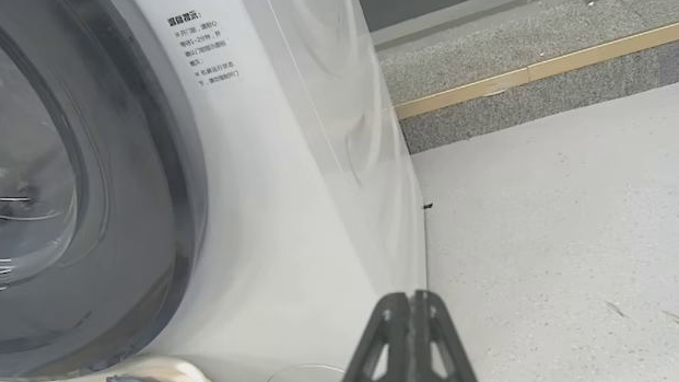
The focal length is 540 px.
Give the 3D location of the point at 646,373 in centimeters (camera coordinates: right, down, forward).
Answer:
(33.5, 20.0, 54.1)

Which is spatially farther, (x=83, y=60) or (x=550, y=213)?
(x=550, y=213)

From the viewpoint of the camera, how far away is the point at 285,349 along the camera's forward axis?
0.542m

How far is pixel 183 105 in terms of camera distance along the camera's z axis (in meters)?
0.397

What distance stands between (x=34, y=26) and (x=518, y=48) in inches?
36.78

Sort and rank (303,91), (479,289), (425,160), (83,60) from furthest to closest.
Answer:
1. (425,160)
2. (479,289)
3. (303,91)
4. (83,60)

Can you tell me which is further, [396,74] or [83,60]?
[396,74]

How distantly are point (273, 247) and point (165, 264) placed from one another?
0.086 metres

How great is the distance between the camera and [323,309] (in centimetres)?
50.7

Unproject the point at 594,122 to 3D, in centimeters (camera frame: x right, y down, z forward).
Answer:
(48.4, -13.2, 98.8)

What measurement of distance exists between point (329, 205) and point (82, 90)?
18.7 cm

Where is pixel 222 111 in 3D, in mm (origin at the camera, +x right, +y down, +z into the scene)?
(-83, -56, 405)

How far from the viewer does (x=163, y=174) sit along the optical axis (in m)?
0.389

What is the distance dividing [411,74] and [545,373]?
29.34 inches

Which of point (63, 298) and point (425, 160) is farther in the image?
point (425, 160)

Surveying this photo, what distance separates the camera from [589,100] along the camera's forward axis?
102.9 centimetres

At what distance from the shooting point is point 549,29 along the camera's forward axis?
111.0 cm

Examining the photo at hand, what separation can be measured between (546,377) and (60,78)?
548 millimetres

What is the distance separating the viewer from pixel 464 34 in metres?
1.256

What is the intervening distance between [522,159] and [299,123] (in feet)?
2.222

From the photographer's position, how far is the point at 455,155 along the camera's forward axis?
107.4cm

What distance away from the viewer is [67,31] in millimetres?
346

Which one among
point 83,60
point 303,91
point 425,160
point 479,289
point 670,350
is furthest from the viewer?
point 425,160
